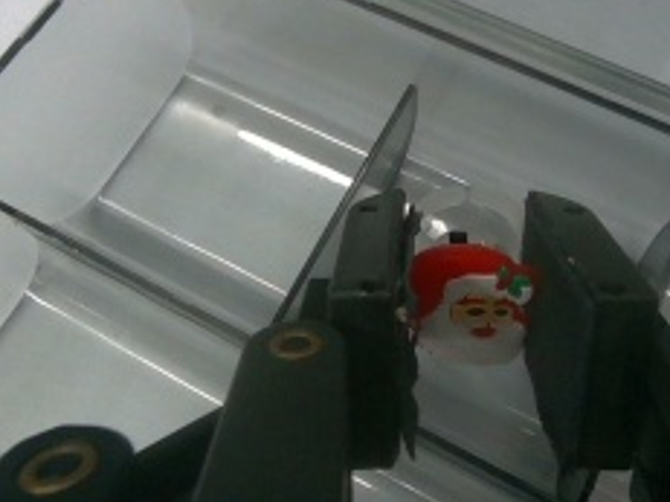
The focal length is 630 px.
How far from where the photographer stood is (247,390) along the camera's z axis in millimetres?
65

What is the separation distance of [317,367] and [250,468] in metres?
0.015

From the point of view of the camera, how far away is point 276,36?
15.9cm

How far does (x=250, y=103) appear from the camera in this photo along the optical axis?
155 mm

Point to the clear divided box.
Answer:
(120,158)

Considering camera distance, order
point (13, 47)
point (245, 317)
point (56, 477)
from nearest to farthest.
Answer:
1. point (56, 477)
2. point (13, 47)
3. point (245, 317)

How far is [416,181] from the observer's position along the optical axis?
5.68 inches

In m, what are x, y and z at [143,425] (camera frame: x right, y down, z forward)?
(-0.039, 0.036, 0.137)

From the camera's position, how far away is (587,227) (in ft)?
0.279

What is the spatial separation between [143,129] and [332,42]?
50mm

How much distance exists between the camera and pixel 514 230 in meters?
0.092

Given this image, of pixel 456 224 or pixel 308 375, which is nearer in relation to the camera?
pixel 308 375

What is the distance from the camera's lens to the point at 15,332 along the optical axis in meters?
0.145

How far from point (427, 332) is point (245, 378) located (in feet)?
0.104

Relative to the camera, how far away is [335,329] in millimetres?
73

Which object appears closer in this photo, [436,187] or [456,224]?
[456,224]

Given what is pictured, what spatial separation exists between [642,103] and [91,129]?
11.1cm

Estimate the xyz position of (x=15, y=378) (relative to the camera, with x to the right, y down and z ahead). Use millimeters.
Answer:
(-67, 27, 143)
